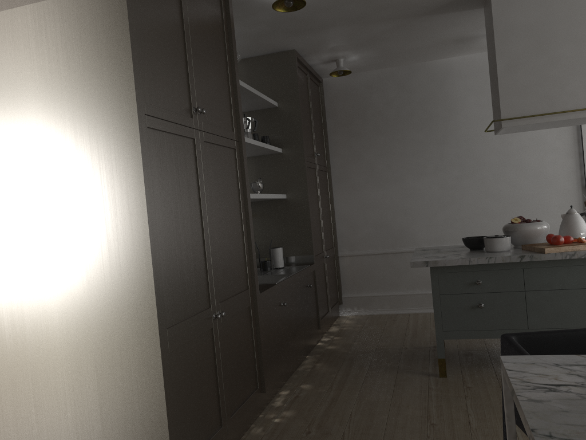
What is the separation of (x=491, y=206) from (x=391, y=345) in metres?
1.74

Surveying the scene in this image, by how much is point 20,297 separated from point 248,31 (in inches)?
95.3

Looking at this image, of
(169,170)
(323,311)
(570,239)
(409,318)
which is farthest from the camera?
(409,318)

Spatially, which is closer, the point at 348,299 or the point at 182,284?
the point at 182,284

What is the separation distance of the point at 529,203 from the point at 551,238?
6.04ft

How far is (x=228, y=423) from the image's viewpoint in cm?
232

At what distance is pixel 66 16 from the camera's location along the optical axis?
1834 mm

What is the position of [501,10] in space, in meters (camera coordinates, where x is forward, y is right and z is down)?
(3.15, 1.29, -1.30)

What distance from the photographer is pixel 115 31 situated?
5.85 feet

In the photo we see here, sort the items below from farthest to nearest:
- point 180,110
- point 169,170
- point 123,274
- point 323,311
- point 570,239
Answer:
point 323,311
point 570,239
point 180,110
point 169,170
point 123,274

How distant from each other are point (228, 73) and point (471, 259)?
171cm

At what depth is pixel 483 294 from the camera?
2.98 m

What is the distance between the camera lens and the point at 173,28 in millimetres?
2151

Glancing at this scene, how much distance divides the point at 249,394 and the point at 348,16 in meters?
2.51

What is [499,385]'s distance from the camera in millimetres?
2862

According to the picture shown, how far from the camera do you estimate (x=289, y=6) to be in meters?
2.89

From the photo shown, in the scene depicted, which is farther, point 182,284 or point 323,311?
point 323,311

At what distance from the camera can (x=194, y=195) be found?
7.25 feet

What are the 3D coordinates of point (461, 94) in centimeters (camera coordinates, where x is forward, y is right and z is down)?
(472, 157, -117)

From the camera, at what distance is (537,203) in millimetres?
4589

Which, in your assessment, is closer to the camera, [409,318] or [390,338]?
[390,338]

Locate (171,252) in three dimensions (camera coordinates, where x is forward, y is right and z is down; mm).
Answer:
(1973, -473, 126)

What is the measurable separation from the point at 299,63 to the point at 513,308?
2.55 meters
